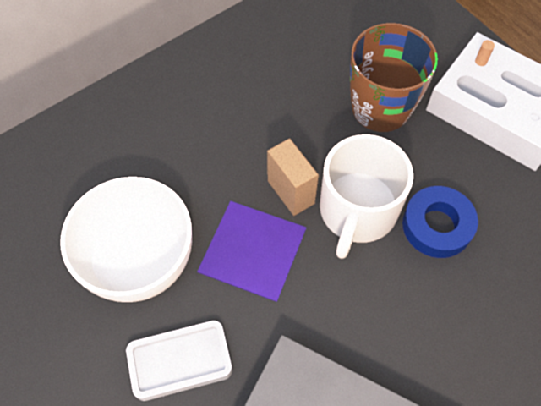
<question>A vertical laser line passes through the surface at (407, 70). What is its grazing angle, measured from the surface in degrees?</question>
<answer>8°</answer>
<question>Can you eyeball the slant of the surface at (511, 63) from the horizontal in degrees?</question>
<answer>0°</answer>
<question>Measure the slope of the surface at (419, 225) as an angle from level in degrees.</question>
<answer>0°</answer>
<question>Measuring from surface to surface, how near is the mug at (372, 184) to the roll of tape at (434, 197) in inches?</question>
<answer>0.2 inches</answer>
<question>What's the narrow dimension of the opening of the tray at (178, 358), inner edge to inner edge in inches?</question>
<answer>1.5 inches</answer>
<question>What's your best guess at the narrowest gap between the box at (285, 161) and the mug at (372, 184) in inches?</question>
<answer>0.2 inches</answer>
